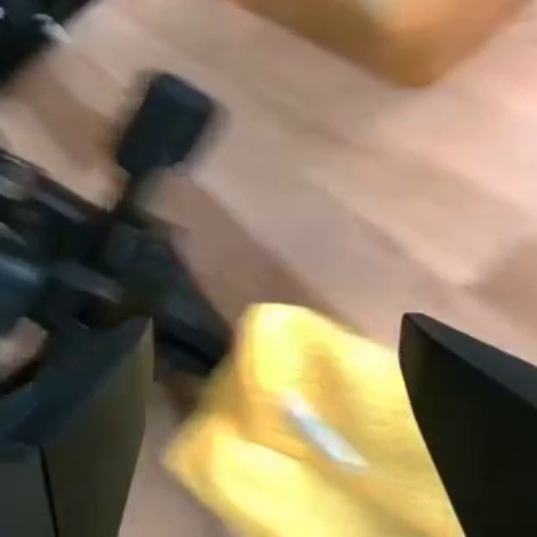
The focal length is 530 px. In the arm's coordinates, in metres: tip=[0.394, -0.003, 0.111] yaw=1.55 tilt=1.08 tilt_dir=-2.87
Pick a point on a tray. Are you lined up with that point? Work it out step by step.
Tray: at (410, 5)
Where the gripper would land, going straight down: (392, 445)
Gap right in the image ≈ 0.048 m
Gap up in the image ≈ 0.192 m
Image right, in the arm's axes = (cos(yaw), sin(yaw)) = (cos(1.55), sin(1.55)) = (0.021, 1.000)
Image up, in the arm's axes = (-sin(yaw), cos(yaw)) = (-1.000, 0.021)
Move = gap right · image right + gap up · image up = 0.048 · (0.021, 1.000) + 0.192 · (-1.000, 0.021) = (-0.191, 0.052) m
New position = tip + move = (0.394, -0.003) + (-0.191, 0.052) = (0.203, 0.049) m
Length of the move = √((-0.191)² + 0.052²) = 0.198 m
Lined up (within 0.02 m)? 0.198 ≥ 0.02, so no
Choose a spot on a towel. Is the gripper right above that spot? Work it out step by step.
Towel: at (312, 426)
Where the gripper would land, going straight down: (392, 445)
Gap right in the image ≈ -0.024 m
Gap up in the image ≈ 0.007 m
Image right, in the arm's axes = (cos(yaw), sin(yaw)) = (cos(1.55), sin(1.55)) = (0.021, 1.000)
Image up, in the arm's axes = (-sin(yaw), cos(yaw)) = (-1.000, 0.021)
Move = gap right · image right + gap up · image up = -0.024 · (0.021, 1.000) + 0.007 · (-1.000, 0.021) = (-0.008, -0.024) m
New position = tip + move = (0.394, -0.003) + (-0.008, -0.024) = (0.386, -0.027) m
Length of the move = √((-0.008)² + (-0.024)²) = 0.025 m
Lined up (within 0.02 m)? 0.025 ≥ 0.02, so no
